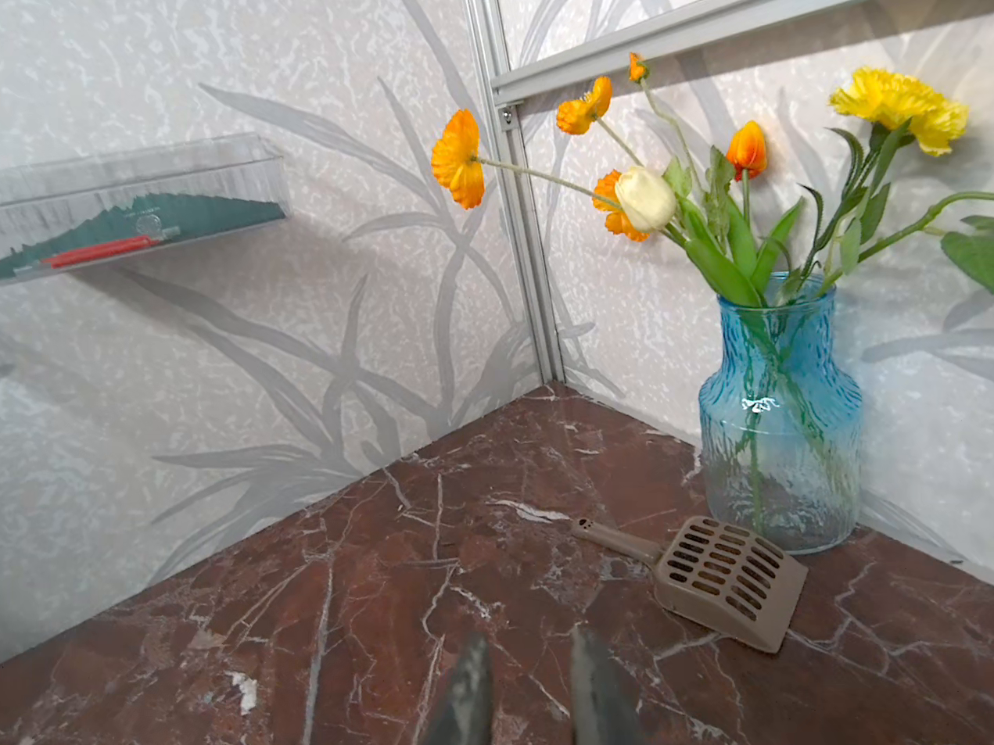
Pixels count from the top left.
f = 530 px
Q: What's the distance from the claw tips to the beige scoop?
A: 35.0 cm
